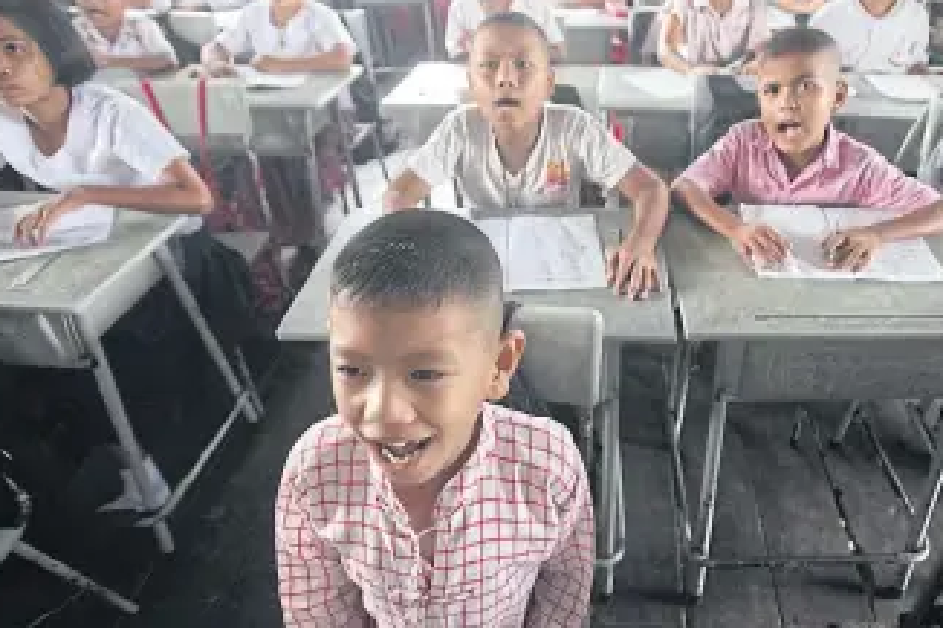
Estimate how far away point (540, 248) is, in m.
1.444
